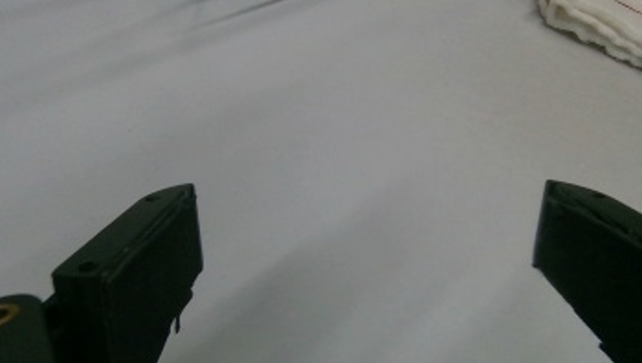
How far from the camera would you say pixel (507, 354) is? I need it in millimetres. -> 135mm.
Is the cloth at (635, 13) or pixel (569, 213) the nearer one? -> Pixel (569, 213).
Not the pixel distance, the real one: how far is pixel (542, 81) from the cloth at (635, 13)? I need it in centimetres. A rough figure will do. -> 9cm.
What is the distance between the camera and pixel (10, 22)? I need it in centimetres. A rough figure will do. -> 20cm.
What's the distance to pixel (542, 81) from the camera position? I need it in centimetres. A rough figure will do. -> 22cm.
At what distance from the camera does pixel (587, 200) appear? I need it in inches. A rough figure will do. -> 3in.
